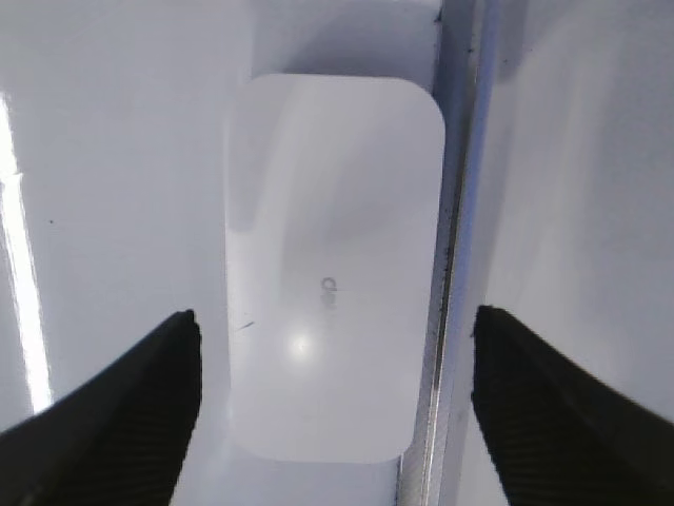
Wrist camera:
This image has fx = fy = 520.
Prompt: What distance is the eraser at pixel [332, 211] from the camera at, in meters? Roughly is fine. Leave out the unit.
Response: 0.15

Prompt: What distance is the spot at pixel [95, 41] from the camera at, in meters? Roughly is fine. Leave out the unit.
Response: 0.17

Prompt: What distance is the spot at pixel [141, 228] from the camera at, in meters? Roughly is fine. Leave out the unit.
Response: 0.19

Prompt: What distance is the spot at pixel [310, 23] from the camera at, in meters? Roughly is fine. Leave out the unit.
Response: 0.16

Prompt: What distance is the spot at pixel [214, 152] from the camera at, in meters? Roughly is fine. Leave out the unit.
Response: 0.18

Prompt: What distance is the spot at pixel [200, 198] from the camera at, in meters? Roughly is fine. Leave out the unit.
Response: 0.18

